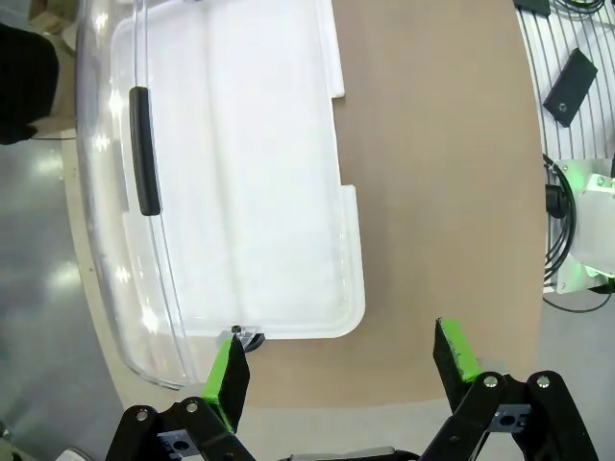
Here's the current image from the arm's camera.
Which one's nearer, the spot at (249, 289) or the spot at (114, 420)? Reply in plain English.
The nearer one is the spot at (249, 289).
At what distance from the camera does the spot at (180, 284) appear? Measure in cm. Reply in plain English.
Around 44.8 cm.
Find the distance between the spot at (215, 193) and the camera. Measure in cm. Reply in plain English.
The spot at (215, 193) sits about 41.7 cm away.
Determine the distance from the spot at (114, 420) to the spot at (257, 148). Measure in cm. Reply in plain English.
roughly 217.1 cm
